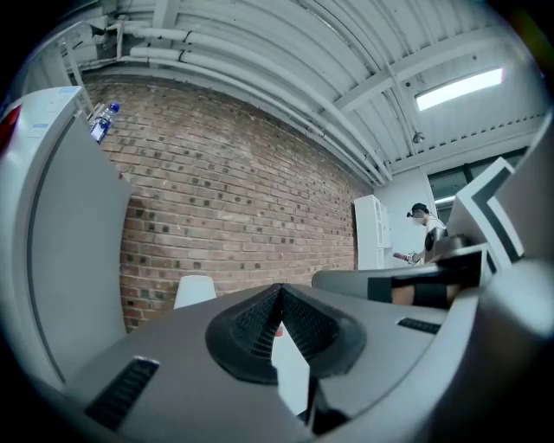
(1) how much farther is the surface at column 304, row 254 compared to the surface at column 237, row 138
a. 366 millimetres
b. 714 millimetres
c. 187 millimetres
Solution: c. 187 millimetres
(2) what depth is the white cabinet located at column 370, row 228 at
a. 1392 millimetres
b. 2624 millimetres
Solution: a. 1392 millimetres
(3) At what distance from the camera does the surface at column 344, row 131 appear?
a. 1996 millimetres
b. 1291 millimetres
Solution: b. 1291 millimetres
(4) The surface at column 204, row 266 is how far from the camera?
a. 417 millimetres
b. 997 millimetres
c. 1541 millimetres
d. 645 millimetres
Solution: d. 645 millimetres
